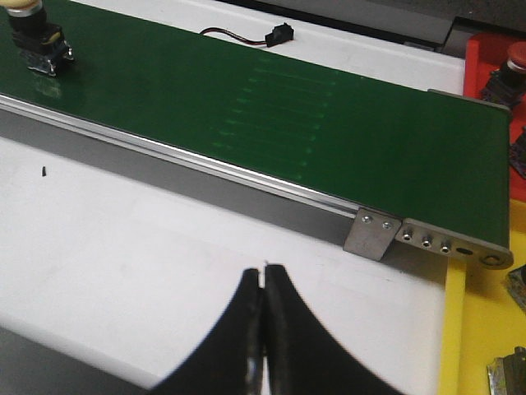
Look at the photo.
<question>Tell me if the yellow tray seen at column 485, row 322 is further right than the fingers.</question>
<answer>yes</answer>
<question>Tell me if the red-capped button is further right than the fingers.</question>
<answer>yes</answer>
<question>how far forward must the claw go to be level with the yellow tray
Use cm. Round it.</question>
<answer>Roughly 17 cm ahead of the tips.</answer>
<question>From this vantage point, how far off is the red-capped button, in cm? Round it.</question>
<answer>42 cm or so.</answer>
